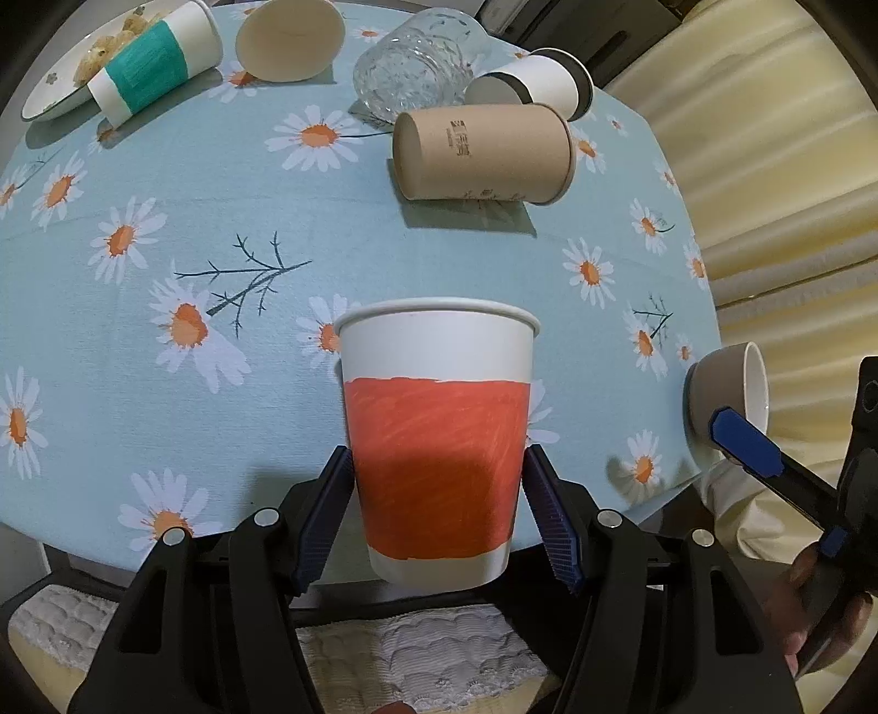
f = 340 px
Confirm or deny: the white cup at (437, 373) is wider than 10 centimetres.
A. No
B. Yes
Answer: A
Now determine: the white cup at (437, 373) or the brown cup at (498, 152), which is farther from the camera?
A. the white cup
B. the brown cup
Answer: B
